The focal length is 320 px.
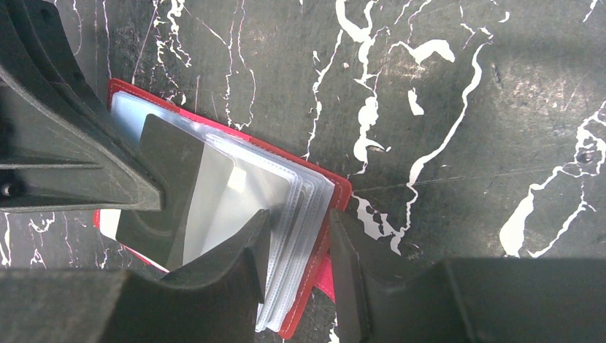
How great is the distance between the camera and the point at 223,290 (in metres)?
0.063

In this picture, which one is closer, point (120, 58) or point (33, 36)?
point (33, 36)

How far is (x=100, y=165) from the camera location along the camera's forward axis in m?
0.160

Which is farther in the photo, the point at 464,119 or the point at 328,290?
the point at 328,290

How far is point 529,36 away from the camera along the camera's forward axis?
0.109 meters

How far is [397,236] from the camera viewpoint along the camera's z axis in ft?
0.476

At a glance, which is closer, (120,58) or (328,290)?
(328,290)

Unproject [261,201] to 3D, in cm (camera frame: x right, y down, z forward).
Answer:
(-2.0, 1.4, 15.2)

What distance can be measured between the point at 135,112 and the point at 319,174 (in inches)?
4.35

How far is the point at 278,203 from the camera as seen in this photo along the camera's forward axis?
0.149 meters

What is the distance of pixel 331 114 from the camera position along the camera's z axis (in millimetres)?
145

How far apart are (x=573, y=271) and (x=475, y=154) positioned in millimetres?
102

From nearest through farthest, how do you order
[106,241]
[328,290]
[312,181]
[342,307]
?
[342,307] → [312,181] → [328,290] → [106,241]

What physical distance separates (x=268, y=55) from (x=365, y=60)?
0.153ft

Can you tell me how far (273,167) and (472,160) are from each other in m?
0.084

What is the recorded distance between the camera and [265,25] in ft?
0.484

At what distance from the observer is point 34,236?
0.280 metres

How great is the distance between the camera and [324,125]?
5.79 inches

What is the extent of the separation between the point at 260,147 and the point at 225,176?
0.023 metres

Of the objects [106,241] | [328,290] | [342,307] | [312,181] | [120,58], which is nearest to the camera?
[342,307]

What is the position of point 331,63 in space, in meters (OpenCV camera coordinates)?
(0.012, -0.048, 0.139)

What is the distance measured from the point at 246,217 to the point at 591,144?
0.142 m

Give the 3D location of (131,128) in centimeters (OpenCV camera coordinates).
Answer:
(-9.7, -2.5, 17.9)
